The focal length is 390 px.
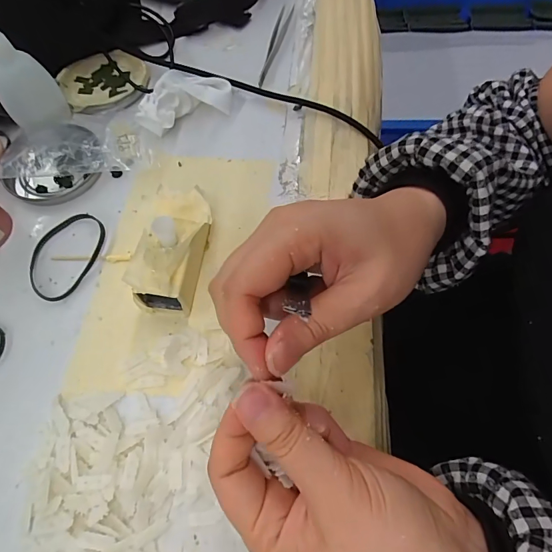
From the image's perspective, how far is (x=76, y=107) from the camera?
0.351 meters

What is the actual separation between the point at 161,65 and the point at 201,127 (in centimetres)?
8.3

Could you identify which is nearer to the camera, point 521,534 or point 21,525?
point 521,534

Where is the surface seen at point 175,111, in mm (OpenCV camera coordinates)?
(-85, -140, 334)

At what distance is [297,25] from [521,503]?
43.9 centimetres

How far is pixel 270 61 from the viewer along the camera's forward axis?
378 mm

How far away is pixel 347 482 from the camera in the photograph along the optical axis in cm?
15.2

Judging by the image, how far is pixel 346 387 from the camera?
0.246 meters

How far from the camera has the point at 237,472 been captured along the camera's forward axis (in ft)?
0.567

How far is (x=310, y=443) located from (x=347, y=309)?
5.8cm

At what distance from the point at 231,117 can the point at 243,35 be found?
0.402 feet

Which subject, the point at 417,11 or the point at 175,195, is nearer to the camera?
the point at 175,195

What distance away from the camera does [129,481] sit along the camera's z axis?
21.3 cm

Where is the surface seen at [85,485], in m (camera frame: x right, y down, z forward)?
(-0.102, 0.112, 0.211)

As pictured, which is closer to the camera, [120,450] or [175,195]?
[120,450]

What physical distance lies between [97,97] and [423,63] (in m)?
0.510

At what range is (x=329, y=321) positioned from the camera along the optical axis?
17.3 centimetres

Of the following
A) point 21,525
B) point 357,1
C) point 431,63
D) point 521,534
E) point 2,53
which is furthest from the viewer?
point 431,63

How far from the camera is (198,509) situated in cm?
21.7

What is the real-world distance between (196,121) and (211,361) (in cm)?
21.6

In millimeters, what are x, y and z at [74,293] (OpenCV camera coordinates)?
(-142, 12, 278)

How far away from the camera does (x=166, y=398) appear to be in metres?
0.244

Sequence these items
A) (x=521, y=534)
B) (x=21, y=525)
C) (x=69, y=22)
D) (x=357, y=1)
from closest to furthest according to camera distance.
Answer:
1. (x=521, y=534)
2. (x=21, y=525)
3. (x=69, y=22)
4. (x=357, y=1)
